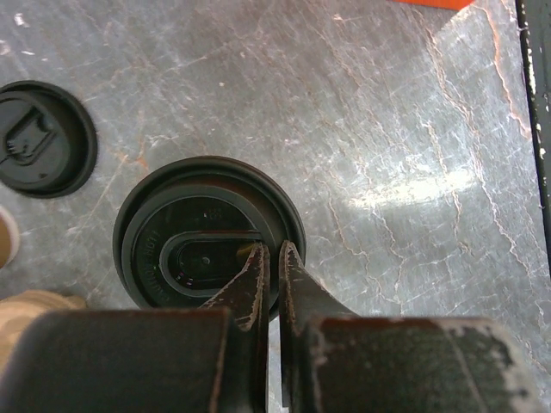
[request] Give me the depth of the lid at [199, 249].
[A] 8.4 cm
[B] 15.3 cm
[reply] B
[request] Give me the depth of the surface at [81, 172].
[A] 17.5 cm
[B] 38.4 cm
[C] 57.0 cm
[D] 25.9 cm
[reply] D
[request] Give me the depth of the surface at [407, 165].
[A] 15.8 cm
[B] 26.1 cm
[reply] B
[request] Give me the depth of the surface at [275, 366].
[A] 4.3 cm
[B] 2.1 cm
[C] 1.1 cm
[D] 8.7 cm
[reply] D
[request] Give me the depth of the surface at [436, 19].
[A] 36.2 cm
[B] 24.1 cm
[reply] B
[request] Give me the depth of the surface at [512, 143].
[A] 14.5 cm
[B] 8.2 cm
[C] 25.6 cm
[D] 4.6 cm
[reply] C
[request] At what distance from the camera does the surface at [346, 284] appear?
[A] 17.1 cm
[B] 27.9 cm
[C] 10.5 cm
[D] 6.4 cm
[reply] B
[request] Camera-to-surface at [40, 97] range?
[A] 2.4 cm
[B] 11.2 cm
[C] 5.2 cm
[D] 24.2 cm
[reply] D
